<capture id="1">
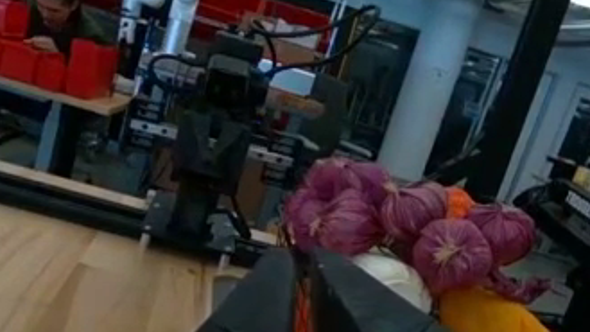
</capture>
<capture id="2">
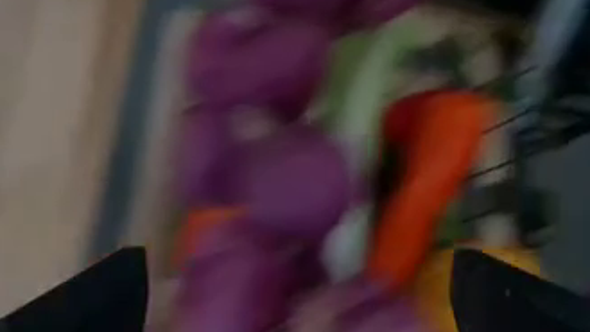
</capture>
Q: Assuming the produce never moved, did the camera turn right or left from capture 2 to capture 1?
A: Left.
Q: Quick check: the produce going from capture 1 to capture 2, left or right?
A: Left.
